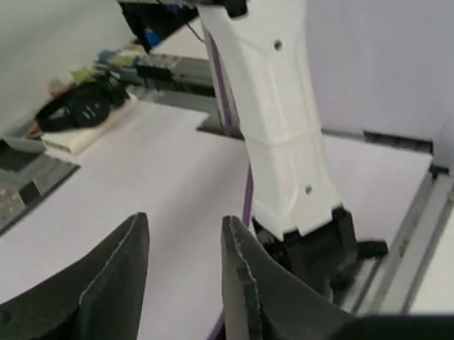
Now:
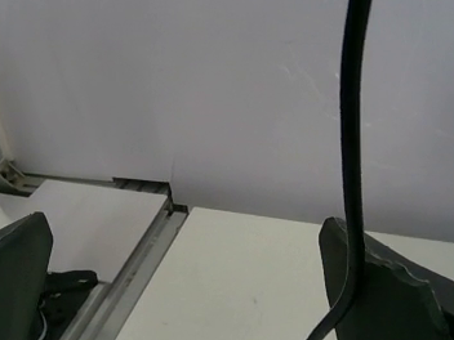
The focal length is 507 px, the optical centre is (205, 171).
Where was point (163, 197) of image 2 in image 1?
[427, 158]
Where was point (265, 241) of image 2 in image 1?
out of view
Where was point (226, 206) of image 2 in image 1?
out of view
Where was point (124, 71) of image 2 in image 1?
[408, 13]
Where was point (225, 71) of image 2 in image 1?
out of view
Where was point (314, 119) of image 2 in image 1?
out of view
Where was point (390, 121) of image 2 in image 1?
out of view
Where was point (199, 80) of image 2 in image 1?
out of view
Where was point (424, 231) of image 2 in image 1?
out of view
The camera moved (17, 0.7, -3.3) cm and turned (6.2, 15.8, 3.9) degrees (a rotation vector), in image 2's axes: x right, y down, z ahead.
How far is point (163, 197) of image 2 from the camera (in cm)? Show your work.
In image 1: (427, 158)
Lens distortion: small
With the camera's turn undone = (427, 158) rotated by (-6.2, -15.8, -3.9) degrees = (276, 203)
Shift in x = 276 - 163 = 113 px
Pixels from centre = 276 - 205 = 71 px
Depth = (focal length * move right - pixels from centre * move ahead) / shift = (507 * 17 - 71 * (-3.3)) / 113 = (8619 - (-234.3)) / 113 = 8853.3 / 113 = 78.3 cm
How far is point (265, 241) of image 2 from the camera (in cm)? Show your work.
In image 1: out of view, so can't triangulate
Estimated depth ≈ 67.1 cm
